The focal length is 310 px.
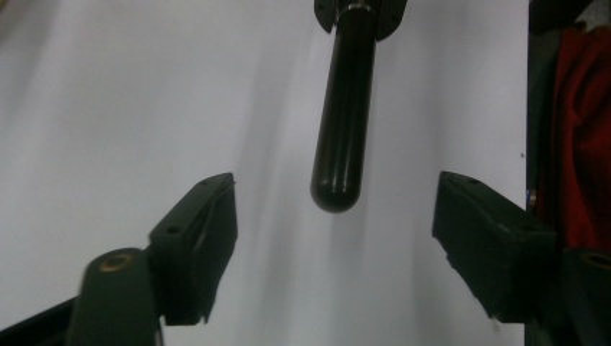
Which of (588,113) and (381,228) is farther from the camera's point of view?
(588,113)

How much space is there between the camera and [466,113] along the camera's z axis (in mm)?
182

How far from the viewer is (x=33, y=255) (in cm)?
14.9

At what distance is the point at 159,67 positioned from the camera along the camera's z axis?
177mm

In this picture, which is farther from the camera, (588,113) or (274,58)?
(588,113)

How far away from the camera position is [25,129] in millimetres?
163

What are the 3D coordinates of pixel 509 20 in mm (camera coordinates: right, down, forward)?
(133, -99, 201)

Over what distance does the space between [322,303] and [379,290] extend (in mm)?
30

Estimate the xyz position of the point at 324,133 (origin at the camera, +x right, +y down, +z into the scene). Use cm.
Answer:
(0.7, -1.3, 10.6)

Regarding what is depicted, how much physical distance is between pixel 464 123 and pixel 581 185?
121 millimetres

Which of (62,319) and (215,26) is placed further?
(215,26)

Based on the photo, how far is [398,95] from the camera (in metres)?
0.183

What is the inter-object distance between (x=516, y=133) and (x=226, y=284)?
182 mm

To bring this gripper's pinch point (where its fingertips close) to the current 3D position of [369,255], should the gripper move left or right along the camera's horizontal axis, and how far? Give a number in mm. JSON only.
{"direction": "right", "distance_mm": 23}

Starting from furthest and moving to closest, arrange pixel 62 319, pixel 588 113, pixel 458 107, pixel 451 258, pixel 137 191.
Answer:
pixel 588 113, pixel 458 107, pixel 137 191, pixel 451 258, pixel 62 319

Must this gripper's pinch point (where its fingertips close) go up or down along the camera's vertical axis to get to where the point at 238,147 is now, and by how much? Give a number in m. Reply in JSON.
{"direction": "up", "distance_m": 0.020}

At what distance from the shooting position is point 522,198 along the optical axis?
0.562 feet

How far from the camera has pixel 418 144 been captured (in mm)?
176

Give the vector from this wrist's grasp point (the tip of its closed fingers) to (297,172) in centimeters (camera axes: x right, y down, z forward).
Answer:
(-1.5, -0.7, 5.6)

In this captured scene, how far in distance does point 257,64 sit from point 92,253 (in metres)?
0.131

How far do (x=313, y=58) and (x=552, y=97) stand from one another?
8.64 inches

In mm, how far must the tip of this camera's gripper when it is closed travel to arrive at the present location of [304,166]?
58

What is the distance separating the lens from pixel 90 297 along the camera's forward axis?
0.054 meters

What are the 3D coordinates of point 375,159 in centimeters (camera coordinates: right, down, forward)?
(3.9, -0.7, 17.2)

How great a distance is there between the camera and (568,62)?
0.276 metres

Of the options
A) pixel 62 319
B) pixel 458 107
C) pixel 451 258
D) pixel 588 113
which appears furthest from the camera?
pixel 588 113

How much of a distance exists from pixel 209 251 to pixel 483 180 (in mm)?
157
